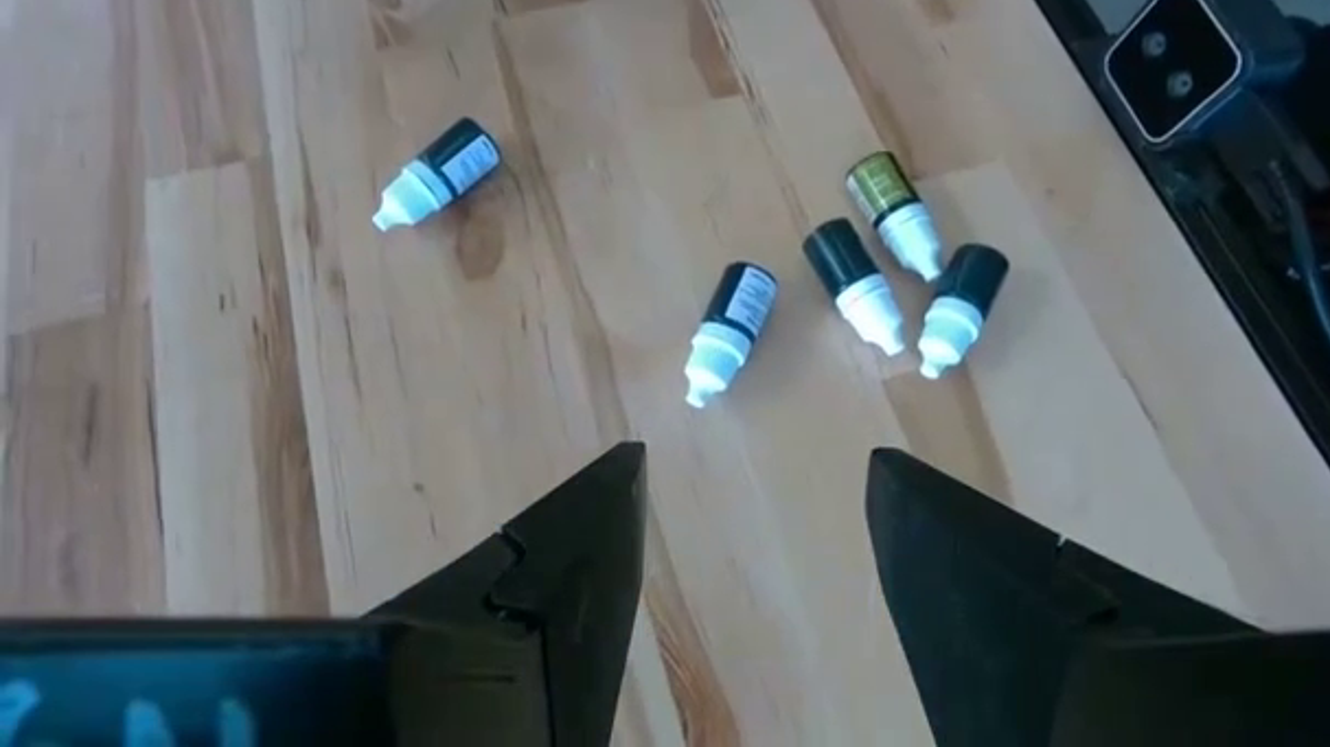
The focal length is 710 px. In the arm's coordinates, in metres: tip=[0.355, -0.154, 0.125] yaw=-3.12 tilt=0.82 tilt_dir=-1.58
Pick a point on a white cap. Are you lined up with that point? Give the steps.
White cap: pixel (952, 318)
Going straight down, the gripper lands at: (728, 597)
Error right in the image: about 0.072 m
Error up in the image: about 0.084 m
Image right, in the arm's axes = (cos(yaw), sin(yaw)) = (cos(-3.12), sin(-3.12)) = (-1.000, -0.022)
Image up, in the arm's axes = (-sin(yaw), cos(yaw)) = (0.022, -1.000)
Move = error right * image right + error up * image up = 0.072 * (-1.000, -0.022) + 0.084 * (0.022, -1.000) = (-0.070, -0.086) m
Goal = tip + move = (0.355, -0.154) + (-0.070, -0.086) = (0.285, -0.240) m
Length of the move = sqrt((-0.070)^2 + (-0.086)^2) = 0.111 m
Lined up (within 0.02 m)? 0.111 >= 0.02, so no
